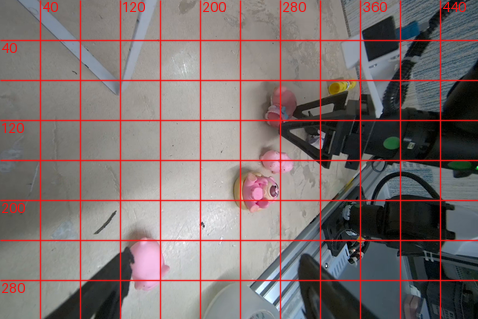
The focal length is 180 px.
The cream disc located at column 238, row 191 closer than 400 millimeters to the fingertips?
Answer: Yes
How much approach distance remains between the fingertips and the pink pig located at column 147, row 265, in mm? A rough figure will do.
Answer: 52 millimeters
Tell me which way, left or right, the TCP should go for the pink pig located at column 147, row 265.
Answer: Left
